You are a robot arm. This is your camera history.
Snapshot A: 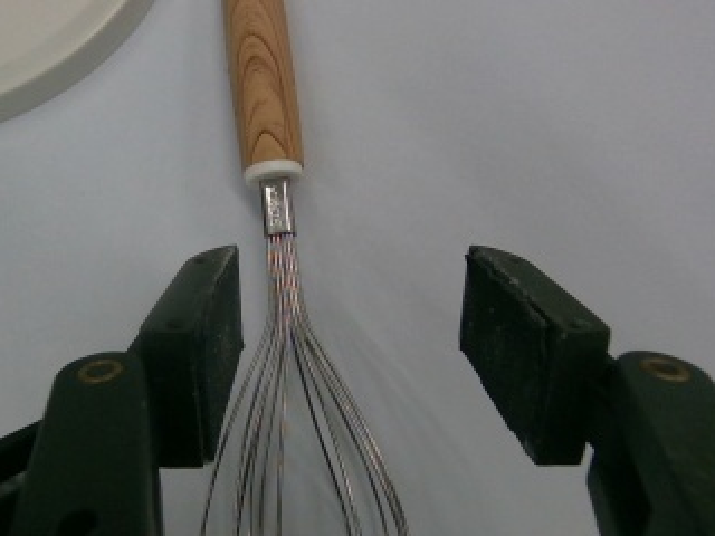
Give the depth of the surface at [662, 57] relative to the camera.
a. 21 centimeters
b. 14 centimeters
a
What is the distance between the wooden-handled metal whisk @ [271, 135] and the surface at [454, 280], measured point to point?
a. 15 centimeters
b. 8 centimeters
b
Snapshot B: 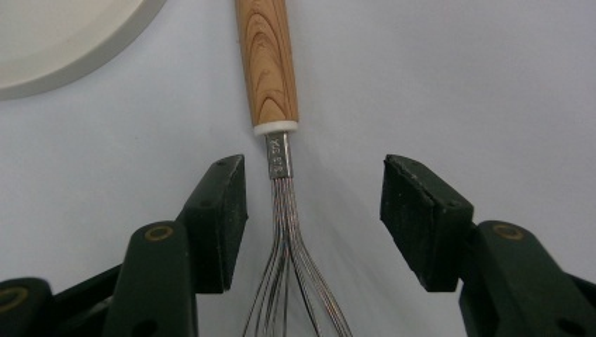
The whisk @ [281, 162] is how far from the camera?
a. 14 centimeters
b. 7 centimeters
a
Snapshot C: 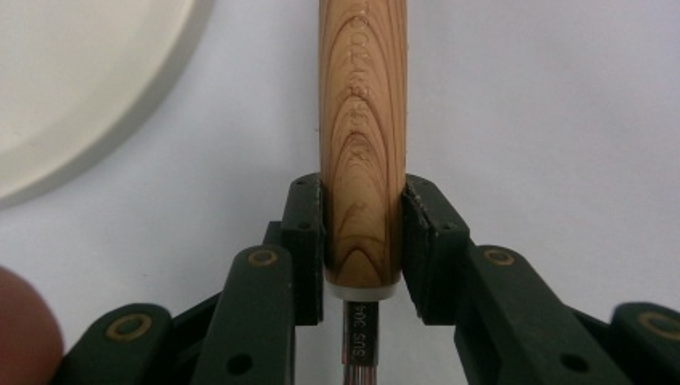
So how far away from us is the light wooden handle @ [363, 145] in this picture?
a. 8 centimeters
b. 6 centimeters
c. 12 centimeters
a
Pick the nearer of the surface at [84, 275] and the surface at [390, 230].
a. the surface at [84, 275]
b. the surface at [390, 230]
b
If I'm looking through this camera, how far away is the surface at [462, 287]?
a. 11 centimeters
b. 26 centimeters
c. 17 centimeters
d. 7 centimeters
d
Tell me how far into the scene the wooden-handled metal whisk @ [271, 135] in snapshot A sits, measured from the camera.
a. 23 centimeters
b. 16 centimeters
b
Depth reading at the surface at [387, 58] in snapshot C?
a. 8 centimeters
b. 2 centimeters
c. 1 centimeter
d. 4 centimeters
a
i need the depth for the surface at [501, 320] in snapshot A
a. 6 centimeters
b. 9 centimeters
b
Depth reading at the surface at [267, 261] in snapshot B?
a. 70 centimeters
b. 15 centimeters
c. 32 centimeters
b
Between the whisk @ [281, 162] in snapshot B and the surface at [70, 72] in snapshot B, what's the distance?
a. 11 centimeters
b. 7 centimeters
a
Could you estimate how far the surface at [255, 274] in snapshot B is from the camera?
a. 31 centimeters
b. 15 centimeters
b
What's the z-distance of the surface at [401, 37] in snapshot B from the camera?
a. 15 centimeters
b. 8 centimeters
a
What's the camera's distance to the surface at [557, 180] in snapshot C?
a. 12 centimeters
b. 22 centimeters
a
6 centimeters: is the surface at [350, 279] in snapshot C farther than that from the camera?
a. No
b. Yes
b
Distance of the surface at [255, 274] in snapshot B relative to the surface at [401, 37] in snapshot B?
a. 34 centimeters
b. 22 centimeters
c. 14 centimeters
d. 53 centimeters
c
